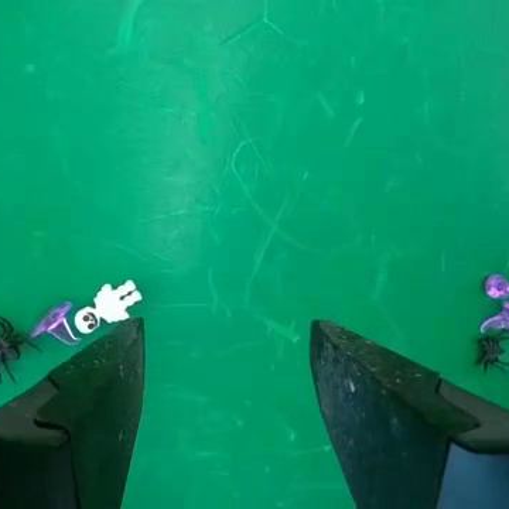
<question>Please estimate how far the spider at (0,347) lies ahead of the gripper tips along its pointing axis.
A: 9.9 cm
B: 17.0 cm
C: 5.7 cm</question>
<answer>A</answer>
<question>Is the spider at (0,347) left or right of the robot hand?
A: right
B: left</question>
<answer>B</answer>
